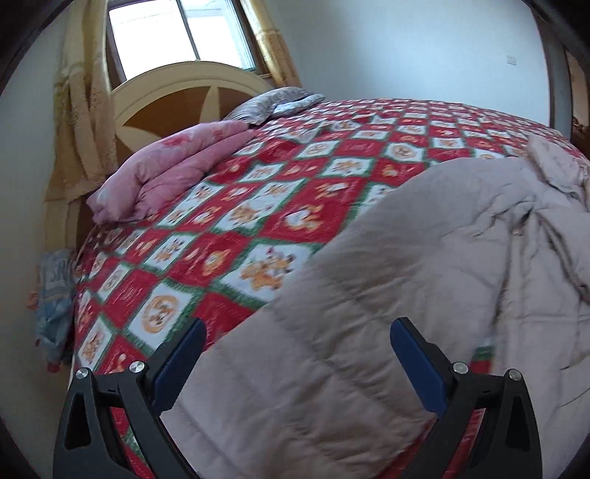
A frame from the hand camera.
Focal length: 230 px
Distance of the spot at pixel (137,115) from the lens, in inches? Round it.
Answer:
28 inches
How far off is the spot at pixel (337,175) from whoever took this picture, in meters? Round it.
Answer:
0.36 meters
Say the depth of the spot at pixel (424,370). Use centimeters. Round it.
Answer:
7 centimeters
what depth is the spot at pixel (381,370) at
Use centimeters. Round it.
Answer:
12 centimeters
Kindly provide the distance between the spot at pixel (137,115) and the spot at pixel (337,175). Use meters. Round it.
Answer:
1.02 meters
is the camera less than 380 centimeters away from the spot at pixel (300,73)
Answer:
yes
